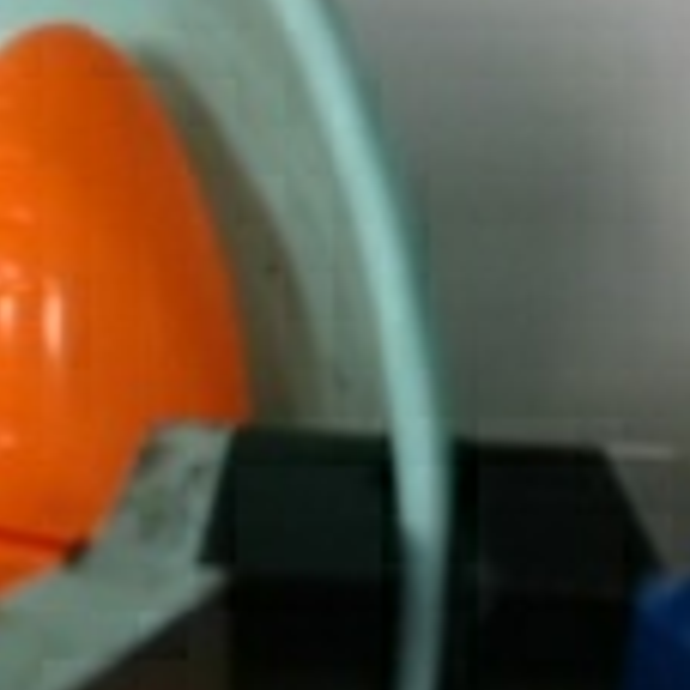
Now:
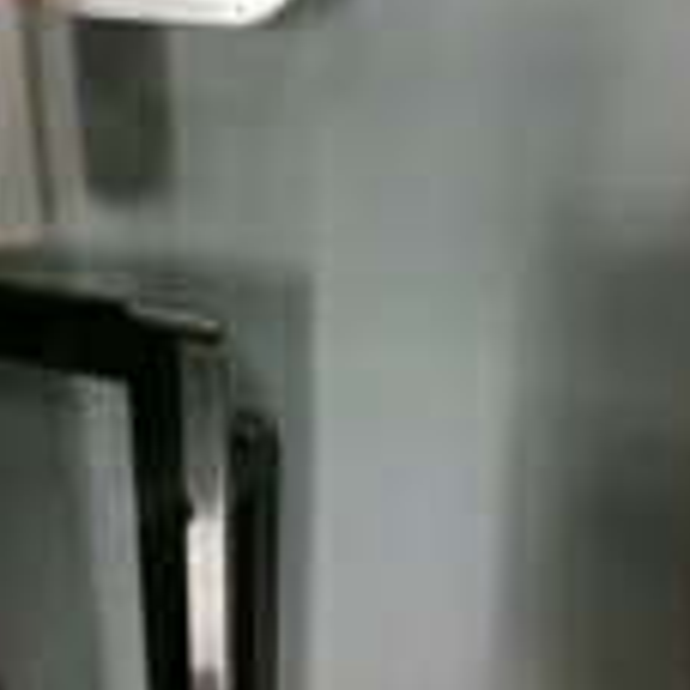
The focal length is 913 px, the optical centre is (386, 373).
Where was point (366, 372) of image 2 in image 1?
out of view
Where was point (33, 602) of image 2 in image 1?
out of view
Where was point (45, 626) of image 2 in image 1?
out of view
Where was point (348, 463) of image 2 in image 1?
out of view
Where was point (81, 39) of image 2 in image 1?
out of view
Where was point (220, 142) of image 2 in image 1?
out of view
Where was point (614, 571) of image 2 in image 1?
out of view
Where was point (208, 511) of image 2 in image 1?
out of view
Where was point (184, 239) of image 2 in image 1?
out of view
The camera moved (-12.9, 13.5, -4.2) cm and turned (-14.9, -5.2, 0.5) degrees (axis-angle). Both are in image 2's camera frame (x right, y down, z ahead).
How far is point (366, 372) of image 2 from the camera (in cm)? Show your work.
In image 1: out of view, so can't triangulate
Depth ≈ 29.8 cm
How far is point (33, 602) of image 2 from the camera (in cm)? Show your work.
In image 1: out of view, so can't triangulate
Depth ≈ 36.0 cm
